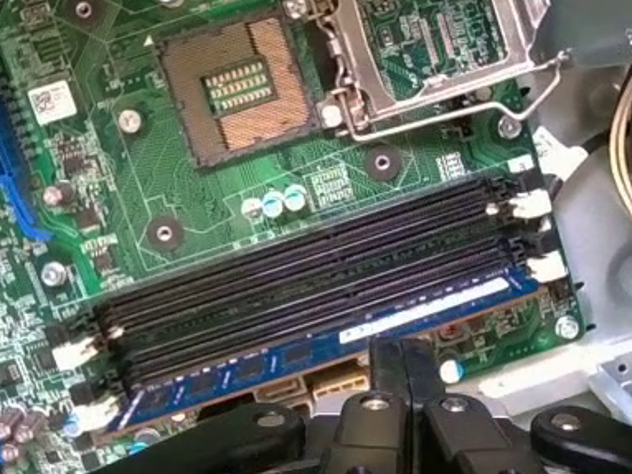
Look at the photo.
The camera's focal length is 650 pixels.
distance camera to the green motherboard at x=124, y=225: 21.7 centimetres
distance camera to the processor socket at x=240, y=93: 20.7 centimetres
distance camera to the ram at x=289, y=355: 20.4 centimetres
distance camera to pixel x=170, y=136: 21.0 centimetres
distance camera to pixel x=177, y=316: 21.7 centimetres
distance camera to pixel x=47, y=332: 20.6 centimetres
